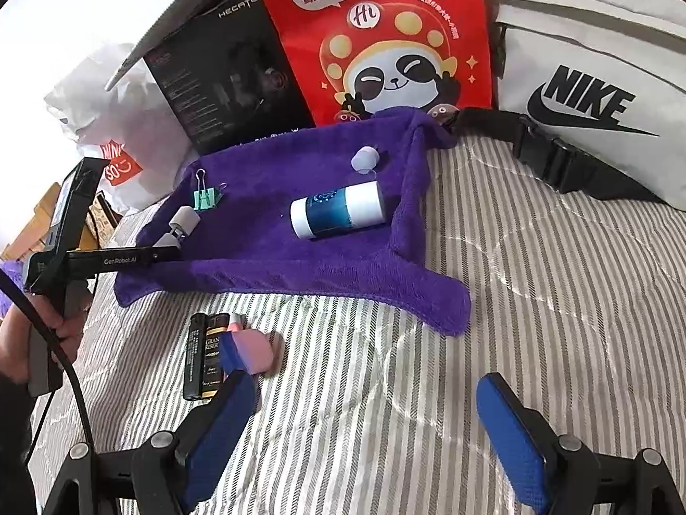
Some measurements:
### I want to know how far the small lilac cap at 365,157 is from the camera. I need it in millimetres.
Its depth is about 304 millimetres.

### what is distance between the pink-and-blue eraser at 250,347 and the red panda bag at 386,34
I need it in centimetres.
It comes to 33.1 centimetres.

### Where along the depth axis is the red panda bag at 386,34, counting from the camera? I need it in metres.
Roughly 0.260 metres from the viewpoint.

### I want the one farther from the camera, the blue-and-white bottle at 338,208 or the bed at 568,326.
The blue-and-white bottle, it's more distant.

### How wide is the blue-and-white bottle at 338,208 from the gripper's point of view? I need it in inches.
I'd say 1.4 inches.

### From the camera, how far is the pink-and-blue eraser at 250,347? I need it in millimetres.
I'd say 210 millimetres.

